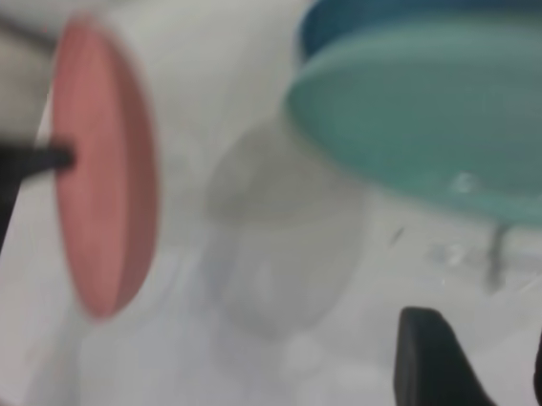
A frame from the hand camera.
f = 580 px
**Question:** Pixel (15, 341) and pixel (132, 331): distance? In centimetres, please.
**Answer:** 25.2 centimetres.

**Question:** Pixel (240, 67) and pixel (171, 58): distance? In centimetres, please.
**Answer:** 13.1 centimetres.

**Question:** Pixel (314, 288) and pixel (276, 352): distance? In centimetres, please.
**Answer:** 5.9 centimetres.

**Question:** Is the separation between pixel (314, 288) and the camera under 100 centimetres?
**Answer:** Yes.

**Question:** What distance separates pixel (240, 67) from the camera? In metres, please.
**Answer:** 0.579 metres.

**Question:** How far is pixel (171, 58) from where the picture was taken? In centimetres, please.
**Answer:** 67.3 centimetres.

